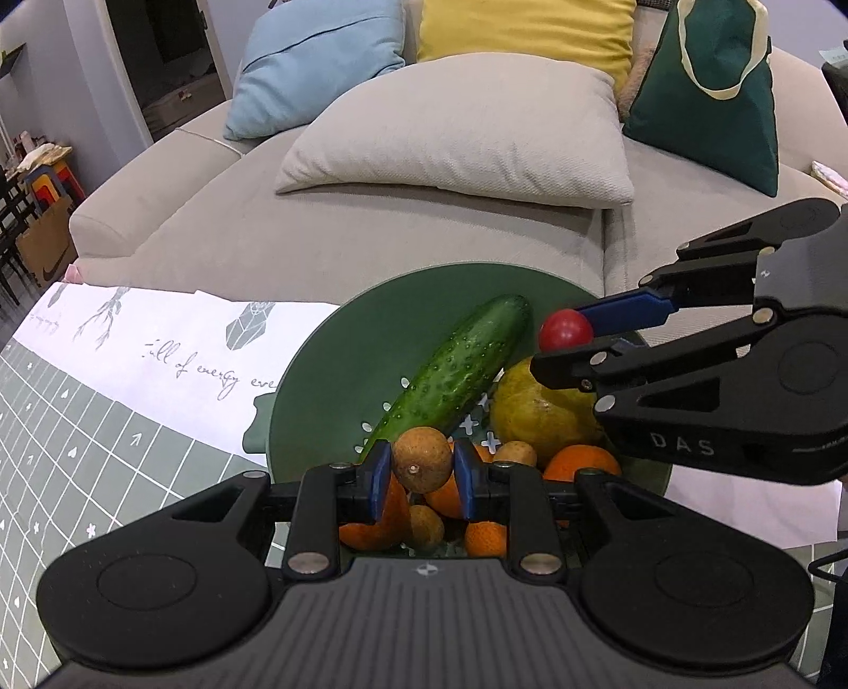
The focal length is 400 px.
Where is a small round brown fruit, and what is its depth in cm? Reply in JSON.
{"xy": [422, 458], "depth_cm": 13.9}
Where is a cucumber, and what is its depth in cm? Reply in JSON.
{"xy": [464, 367], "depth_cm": 21.7}
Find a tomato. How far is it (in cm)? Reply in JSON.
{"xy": [566, 328], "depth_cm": 16.7}
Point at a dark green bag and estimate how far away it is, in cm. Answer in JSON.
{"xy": [705, 99], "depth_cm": 34.1}
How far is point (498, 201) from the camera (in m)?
0.415
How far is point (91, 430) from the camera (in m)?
0.291
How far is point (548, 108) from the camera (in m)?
0.382
